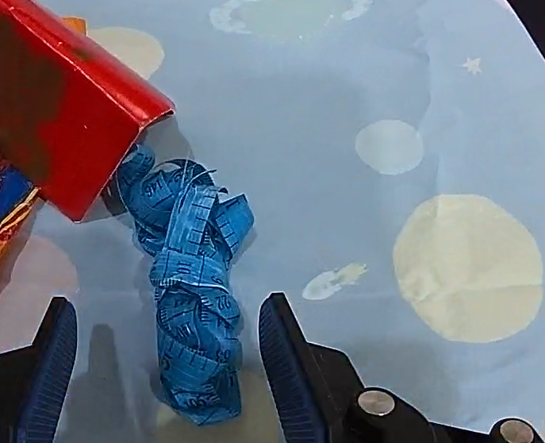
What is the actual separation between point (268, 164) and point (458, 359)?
3.51 inches

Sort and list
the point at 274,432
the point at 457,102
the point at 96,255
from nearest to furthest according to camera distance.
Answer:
the point at 274,432
the point at 96,255
the point at 457,102

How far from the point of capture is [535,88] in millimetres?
186

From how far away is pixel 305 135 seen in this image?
0.567 feet

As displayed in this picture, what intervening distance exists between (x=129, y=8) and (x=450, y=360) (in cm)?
19.7

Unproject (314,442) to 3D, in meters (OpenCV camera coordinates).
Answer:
(0.009, 0.038, 0.080)

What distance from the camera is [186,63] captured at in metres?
0.190

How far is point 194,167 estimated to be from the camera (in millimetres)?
145

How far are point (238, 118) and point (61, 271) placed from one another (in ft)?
0.271

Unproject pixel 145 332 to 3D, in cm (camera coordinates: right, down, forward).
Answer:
(-3.7, 3.3, 14.0)

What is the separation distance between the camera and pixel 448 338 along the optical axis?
0.458 ft

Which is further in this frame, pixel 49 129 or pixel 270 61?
pixel 270 61

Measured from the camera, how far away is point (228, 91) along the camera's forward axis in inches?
7.18

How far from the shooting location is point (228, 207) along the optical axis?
14.3 centimetres

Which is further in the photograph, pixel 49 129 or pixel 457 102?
pixel 457 102

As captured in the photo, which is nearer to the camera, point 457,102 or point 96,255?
point 96,255

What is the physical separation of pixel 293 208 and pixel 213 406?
0.221 ft

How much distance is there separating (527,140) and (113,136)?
15.1cm

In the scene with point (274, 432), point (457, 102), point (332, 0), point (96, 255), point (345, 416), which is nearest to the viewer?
point (345, 416)

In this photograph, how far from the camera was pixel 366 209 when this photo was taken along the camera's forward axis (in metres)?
0.159

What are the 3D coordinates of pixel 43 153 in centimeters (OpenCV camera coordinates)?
(-7.0, -2.1, 14.0)

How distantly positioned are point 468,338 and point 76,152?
0.130 meters

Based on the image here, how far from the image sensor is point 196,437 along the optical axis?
0.416 ft
